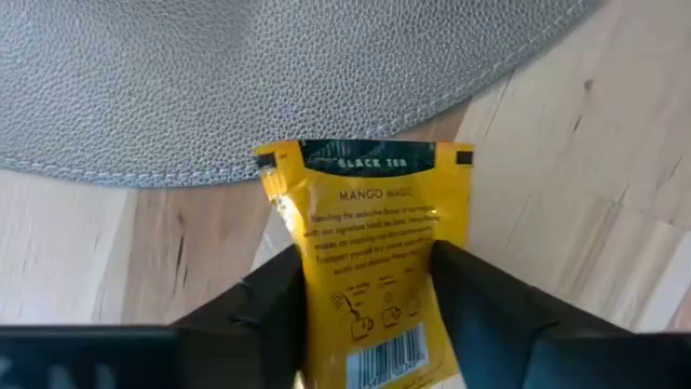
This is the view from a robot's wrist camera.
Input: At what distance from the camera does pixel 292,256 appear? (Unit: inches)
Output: 3.6 inches
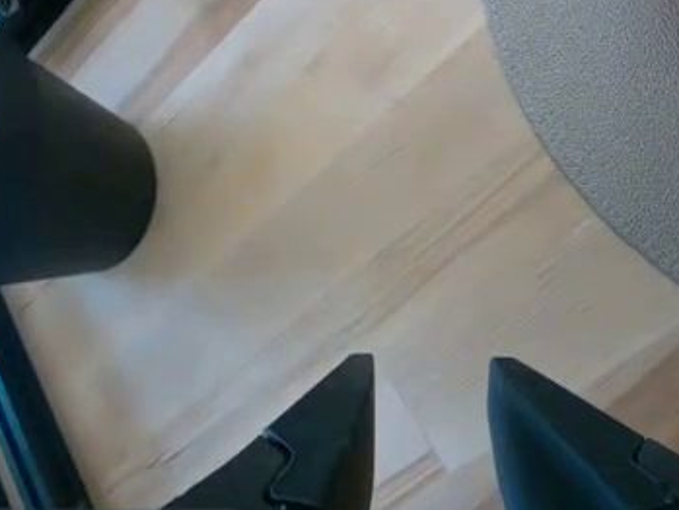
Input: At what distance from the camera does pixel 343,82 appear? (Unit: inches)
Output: 10.9 inches
